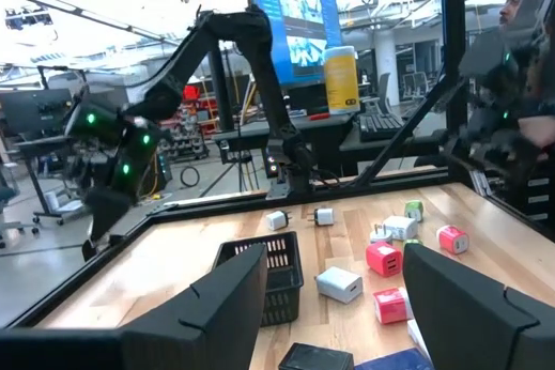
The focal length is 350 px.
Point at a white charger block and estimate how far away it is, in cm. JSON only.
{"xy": [339, 282], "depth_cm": 42.1}
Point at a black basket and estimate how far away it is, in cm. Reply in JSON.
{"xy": [284, 272], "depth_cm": 48.0}
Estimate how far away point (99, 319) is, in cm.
46.0
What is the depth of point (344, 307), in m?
0.410
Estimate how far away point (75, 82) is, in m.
3.983
